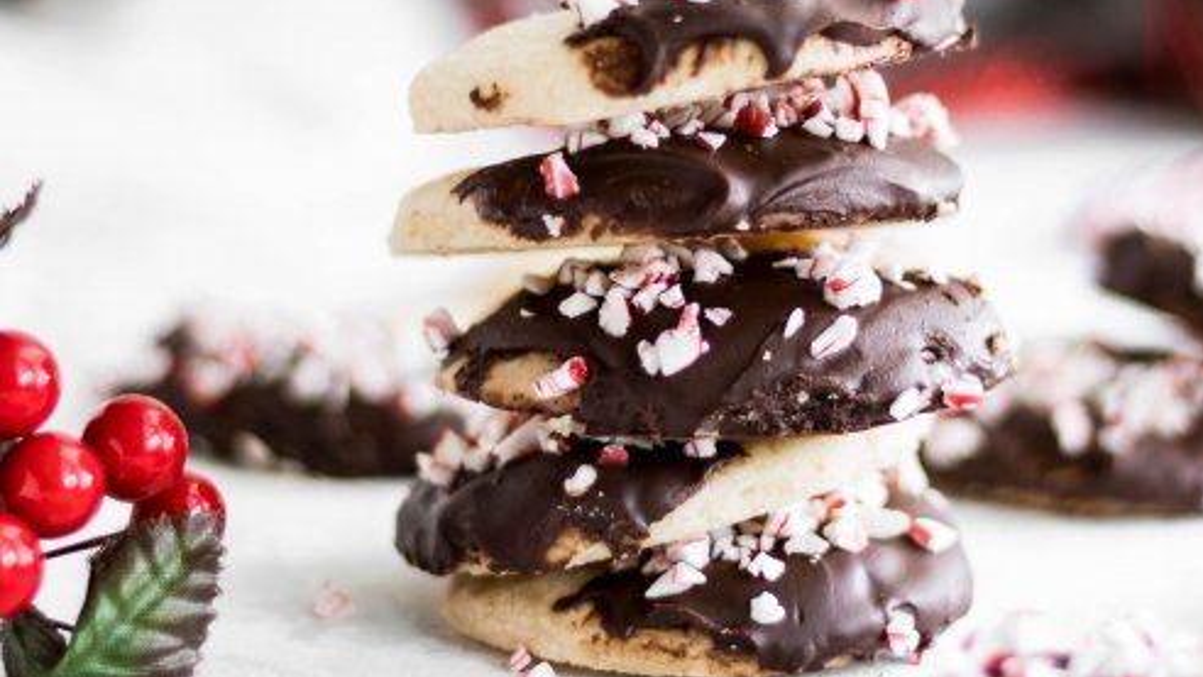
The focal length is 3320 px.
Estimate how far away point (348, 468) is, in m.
0.48
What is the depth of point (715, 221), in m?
0.37
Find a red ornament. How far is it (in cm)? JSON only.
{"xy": [138, 446], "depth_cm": 37.7}
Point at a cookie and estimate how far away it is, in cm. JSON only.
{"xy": [734, 343], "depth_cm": 37.8}
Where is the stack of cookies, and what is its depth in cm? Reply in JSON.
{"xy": [702, 316], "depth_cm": 38.1}
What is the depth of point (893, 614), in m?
0.39
